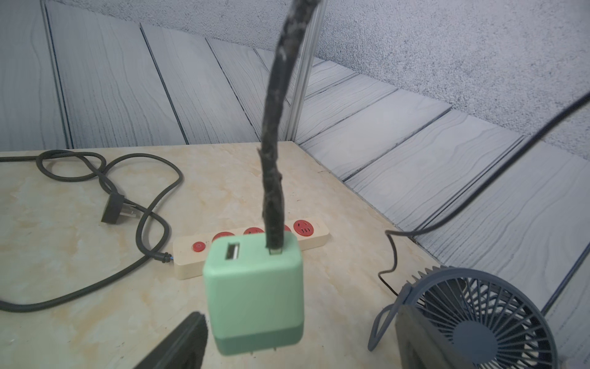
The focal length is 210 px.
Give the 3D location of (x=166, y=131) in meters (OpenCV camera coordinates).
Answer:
(-0.322, -0.157, 0.526)

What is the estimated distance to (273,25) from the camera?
1.862 feet

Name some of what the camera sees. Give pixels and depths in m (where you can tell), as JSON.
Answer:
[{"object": "mint-green plug adapter", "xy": [255, 294]}, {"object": "cream power strip", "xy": [188, 265], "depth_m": 0.260}, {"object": "dark blue desk fan", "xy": [478, 319], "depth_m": 0.204}]

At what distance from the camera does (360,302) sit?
0.306 m

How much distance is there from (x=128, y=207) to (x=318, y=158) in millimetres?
497

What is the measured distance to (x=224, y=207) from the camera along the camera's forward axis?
1.252 ft

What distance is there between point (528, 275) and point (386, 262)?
231 millimetres

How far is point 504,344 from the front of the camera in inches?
7.60

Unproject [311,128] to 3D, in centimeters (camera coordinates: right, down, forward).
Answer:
(6.8, -22.5, 73.5)

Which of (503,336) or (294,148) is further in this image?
(294,148)

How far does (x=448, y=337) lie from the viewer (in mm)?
207

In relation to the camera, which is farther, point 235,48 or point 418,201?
point 235,48

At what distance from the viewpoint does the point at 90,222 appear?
0.292m

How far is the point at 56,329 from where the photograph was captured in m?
0.200

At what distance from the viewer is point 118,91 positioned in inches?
17.44

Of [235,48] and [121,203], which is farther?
[235,48]

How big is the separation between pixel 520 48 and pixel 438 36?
13.6cm

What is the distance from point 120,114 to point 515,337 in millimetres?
716
